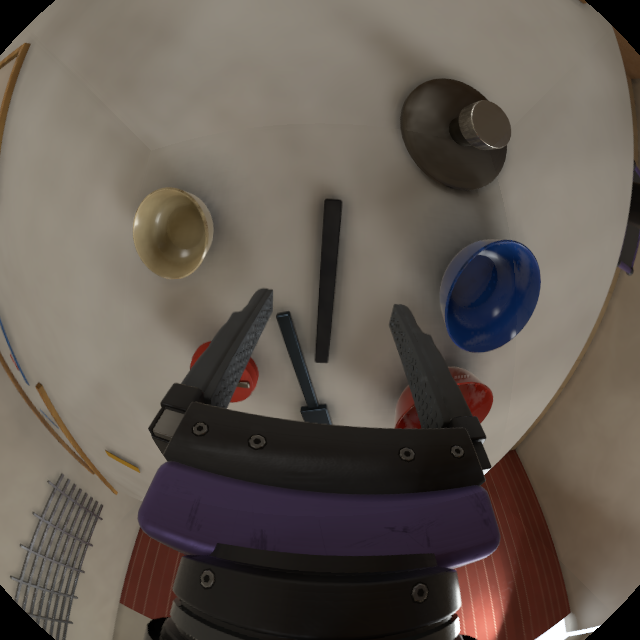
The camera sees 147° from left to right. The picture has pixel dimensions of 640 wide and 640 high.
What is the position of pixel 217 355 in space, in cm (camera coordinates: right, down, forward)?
(-4.2, 1.4, 9.6)

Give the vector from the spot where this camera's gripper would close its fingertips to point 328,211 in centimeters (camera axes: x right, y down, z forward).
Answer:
(-0.2, -7.5, 1.3)

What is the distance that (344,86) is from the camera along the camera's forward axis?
0.442ft

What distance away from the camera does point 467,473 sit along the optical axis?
0.155 feet

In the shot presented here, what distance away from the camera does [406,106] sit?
0.135 m

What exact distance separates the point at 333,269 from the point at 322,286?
0.059 feet

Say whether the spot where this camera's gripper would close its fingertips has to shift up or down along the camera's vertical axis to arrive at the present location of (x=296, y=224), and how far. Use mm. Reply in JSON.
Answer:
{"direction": "up", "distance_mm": 70}

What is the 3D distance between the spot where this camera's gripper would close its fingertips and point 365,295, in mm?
70

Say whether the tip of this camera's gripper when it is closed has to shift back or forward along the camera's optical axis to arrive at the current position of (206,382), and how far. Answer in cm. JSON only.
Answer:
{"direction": "back", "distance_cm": 8.6}

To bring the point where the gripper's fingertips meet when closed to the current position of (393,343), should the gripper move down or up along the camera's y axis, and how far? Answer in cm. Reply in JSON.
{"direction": "down", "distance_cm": 3.3}

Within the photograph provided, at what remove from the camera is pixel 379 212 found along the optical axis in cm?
18.9

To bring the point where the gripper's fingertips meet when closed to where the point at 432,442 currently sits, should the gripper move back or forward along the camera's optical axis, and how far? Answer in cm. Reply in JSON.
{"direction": "back", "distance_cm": 11.1}

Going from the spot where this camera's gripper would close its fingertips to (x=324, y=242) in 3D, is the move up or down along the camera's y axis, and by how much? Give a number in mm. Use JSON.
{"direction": "up", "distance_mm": 54}

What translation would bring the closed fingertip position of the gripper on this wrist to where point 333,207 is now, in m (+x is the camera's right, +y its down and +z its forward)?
(0.002, -0.078, 0.012)

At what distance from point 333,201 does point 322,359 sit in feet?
0.500

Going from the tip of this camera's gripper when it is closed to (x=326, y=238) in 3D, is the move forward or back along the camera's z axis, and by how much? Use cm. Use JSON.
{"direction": "forward", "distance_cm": 2.5}

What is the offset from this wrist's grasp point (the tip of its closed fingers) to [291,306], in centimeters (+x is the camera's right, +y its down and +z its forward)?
(-3.5, -0.4, 6.7)

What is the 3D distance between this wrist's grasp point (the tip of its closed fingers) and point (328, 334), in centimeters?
7.4

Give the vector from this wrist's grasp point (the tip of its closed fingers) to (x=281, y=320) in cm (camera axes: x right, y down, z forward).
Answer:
(-4.5, 0.9, 6.6)
